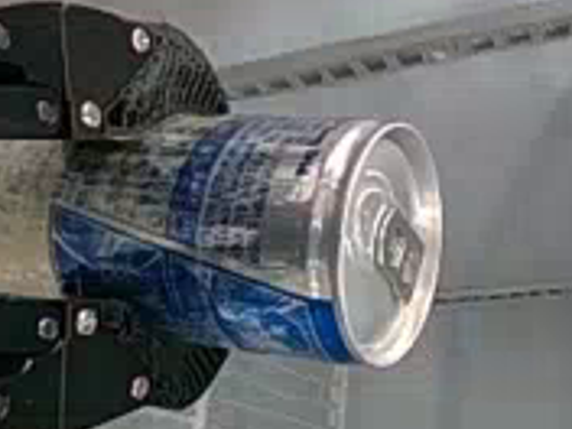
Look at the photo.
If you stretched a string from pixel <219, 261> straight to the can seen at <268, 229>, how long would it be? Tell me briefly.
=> Around 12mm.
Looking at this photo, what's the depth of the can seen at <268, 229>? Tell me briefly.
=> Approximately 135mm.
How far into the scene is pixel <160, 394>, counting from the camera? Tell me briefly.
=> 162mm, roughly.
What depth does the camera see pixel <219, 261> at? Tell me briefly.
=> 141mm.
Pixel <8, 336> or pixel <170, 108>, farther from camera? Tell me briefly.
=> Probably pixel <170, 108>.
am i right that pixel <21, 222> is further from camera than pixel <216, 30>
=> no
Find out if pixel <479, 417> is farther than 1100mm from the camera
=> no
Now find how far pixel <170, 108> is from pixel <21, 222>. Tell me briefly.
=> approx 40mm
